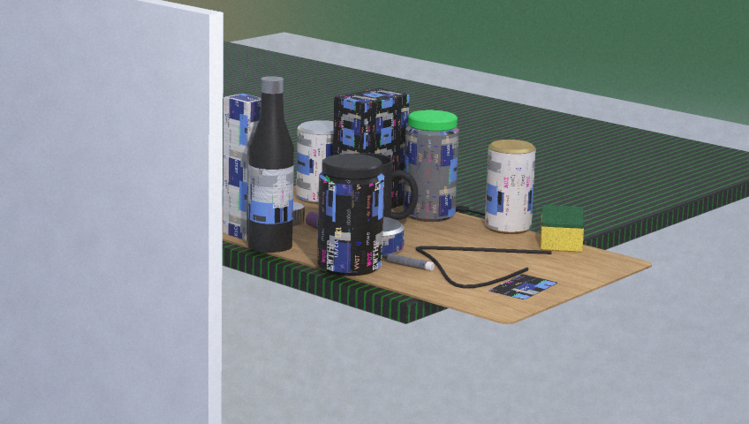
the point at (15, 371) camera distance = 7 ft
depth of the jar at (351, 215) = 8 ft
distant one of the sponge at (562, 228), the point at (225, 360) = the point at (225, 360)
